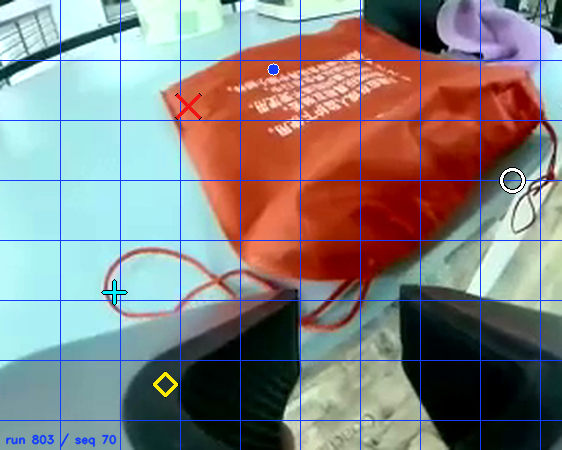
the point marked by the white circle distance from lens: 15 cm
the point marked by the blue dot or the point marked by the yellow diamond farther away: the point marked by the blue dot
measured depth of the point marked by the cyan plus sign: 16 cm
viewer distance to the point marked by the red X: 25 cm
